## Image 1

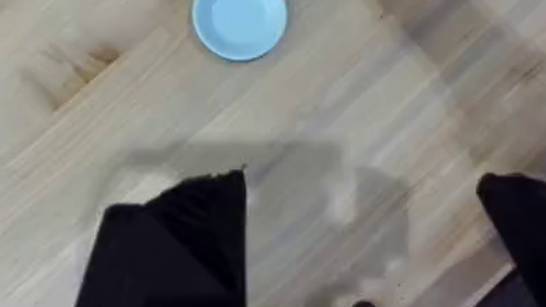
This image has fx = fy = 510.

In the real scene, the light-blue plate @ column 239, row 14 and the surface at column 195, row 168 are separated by 136 mm, point to point.
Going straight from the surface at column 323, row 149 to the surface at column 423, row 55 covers 122 mm.
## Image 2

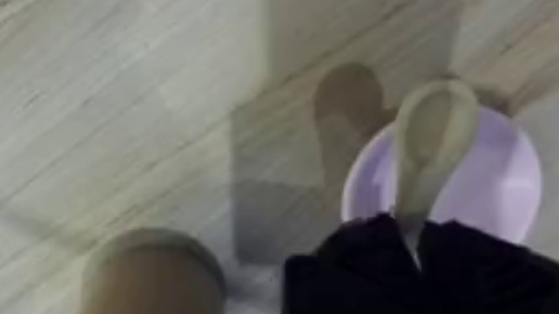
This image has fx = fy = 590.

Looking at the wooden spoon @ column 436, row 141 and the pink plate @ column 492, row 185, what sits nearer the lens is the wooden spoon.
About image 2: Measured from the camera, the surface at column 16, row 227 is 227 mm away.
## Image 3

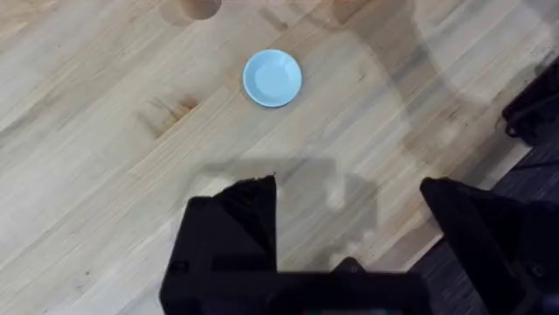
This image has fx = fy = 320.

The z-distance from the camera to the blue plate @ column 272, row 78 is 435 mm.
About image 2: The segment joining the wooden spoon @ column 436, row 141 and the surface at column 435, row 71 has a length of 48 mm.
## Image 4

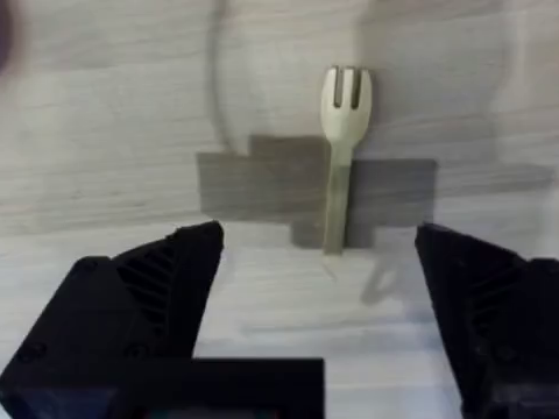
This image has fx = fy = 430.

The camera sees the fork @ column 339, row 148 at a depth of 219 mm.
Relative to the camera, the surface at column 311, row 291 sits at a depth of 269 mm.
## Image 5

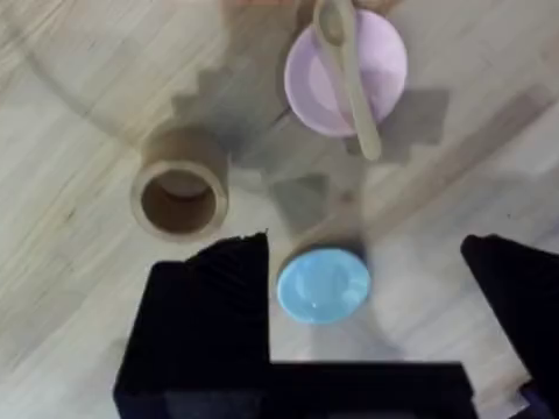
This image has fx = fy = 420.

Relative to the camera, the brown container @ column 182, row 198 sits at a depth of 299 mm.
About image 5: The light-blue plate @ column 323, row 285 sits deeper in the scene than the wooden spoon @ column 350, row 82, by 82 mm.
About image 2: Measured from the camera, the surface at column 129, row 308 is 194 mm away.
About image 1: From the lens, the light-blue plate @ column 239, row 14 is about 432 mm away.
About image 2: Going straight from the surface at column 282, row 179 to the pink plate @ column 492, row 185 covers 84 mm.
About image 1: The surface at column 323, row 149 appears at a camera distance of 440 mm.
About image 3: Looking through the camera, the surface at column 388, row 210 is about 439 mm away.
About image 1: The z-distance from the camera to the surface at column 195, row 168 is 425 mm.
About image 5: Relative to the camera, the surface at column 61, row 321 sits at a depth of 353 mm.
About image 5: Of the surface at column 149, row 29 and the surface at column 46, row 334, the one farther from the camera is the surface at column 46, row 334.
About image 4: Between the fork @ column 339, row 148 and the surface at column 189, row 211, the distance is 96 mm.
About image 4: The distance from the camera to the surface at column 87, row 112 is 234 mm.
